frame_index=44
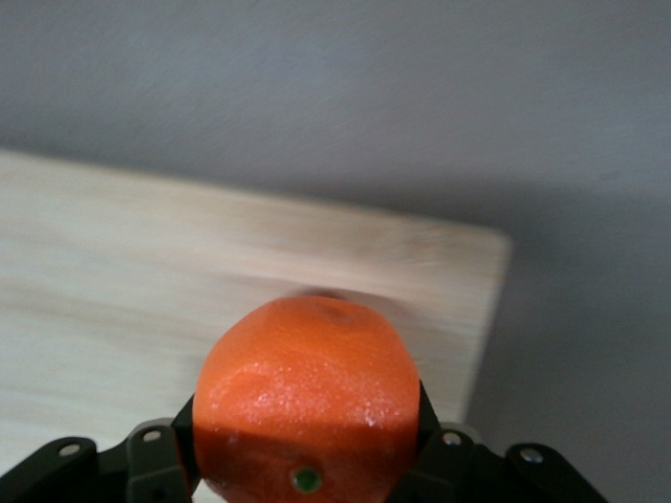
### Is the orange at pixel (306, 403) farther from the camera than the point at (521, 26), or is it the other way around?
The point at (521, 26).

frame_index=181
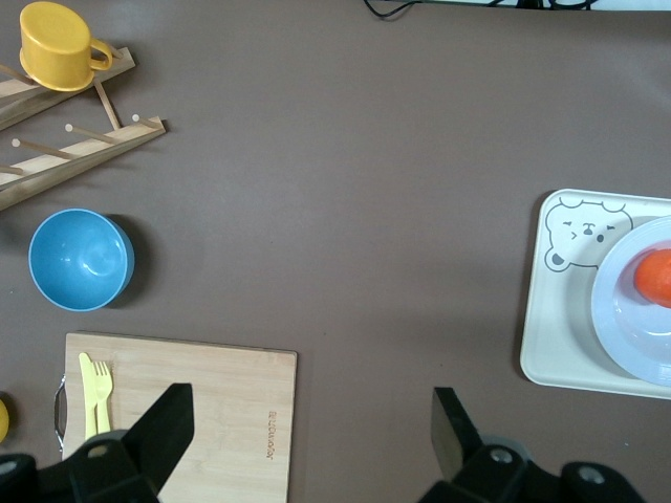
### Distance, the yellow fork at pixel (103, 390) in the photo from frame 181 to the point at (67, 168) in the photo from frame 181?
315 mm.

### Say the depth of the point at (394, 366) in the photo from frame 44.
117 mm.

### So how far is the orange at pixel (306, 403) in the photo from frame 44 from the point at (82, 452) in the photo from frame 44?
59 mm.

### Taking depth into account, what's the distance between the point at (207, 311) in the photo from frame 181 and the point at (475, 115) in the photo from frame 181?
461 mm.

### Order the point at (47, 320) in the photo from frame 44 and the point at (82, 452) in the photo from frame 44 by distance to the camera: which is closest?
The point at (82, 452) in the photo from frame 44.

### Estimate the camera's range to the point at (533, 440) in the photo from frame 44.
188 mm.

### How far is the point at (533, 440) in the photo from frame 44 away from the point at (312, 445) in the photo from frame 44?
131 mm.

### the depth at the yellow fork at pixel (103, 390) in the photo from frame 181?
575 mm.

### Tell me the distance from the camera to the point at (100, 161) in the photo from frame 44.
169 mm.

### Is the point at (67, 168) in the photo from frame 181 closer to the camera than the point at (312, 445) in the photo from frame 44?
No.

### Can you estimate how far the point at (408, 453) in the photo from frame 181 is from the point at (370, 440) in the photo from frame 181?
56 mm.

